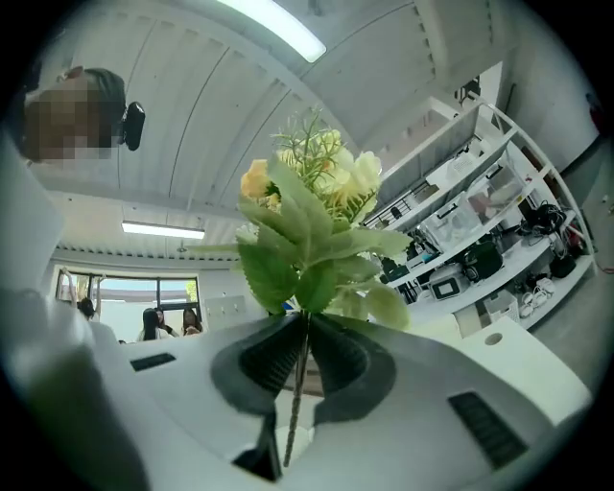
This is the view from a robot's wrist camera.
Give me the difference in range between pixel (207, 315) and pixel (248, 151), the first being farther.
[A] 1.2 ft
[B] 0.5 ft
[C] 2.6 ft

[C] 2.6 ft

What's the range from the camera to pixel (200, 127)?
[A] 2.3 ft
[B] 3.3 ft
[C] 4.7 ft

[B] 3.3 ft

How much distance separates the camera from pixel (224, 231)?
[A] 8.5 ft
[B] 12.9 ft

[A] 8.5 ft

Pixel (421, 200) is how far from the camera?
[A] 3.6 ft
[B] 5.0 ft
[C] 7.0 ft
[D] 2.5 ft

[A] 3.6 ft

